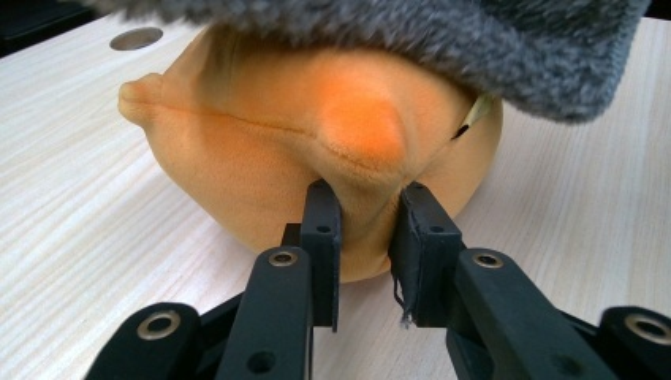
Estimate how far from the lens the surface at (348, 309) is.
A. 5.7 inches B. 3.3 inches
A
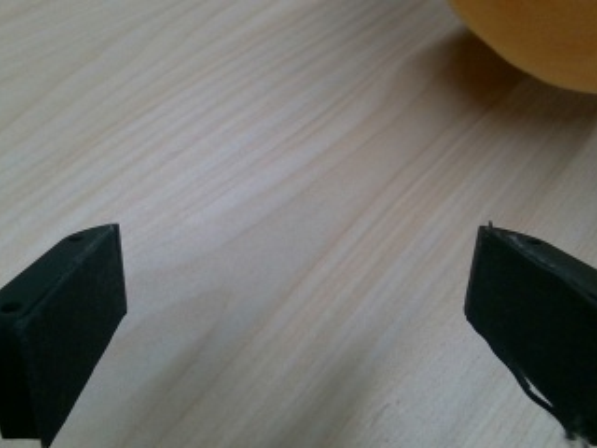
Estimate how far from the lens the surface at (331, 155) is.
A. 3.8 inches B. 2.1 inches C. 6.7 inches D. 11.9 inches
C
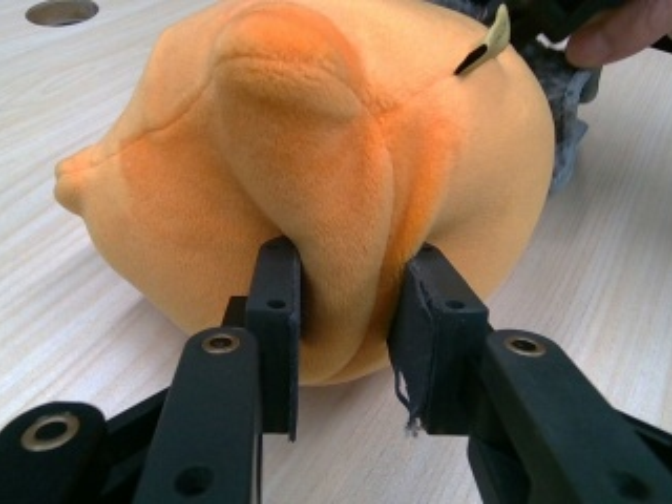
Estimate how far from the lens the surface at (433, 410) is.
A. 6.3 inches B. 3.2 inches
B
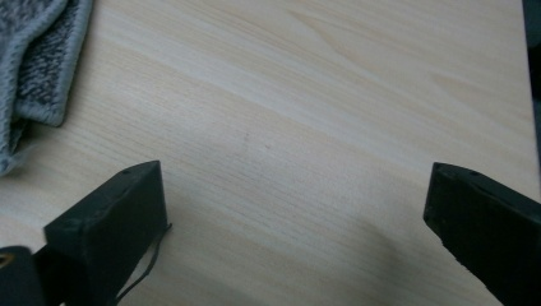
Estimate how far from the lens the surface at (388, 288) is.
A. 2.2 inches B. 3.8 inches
B
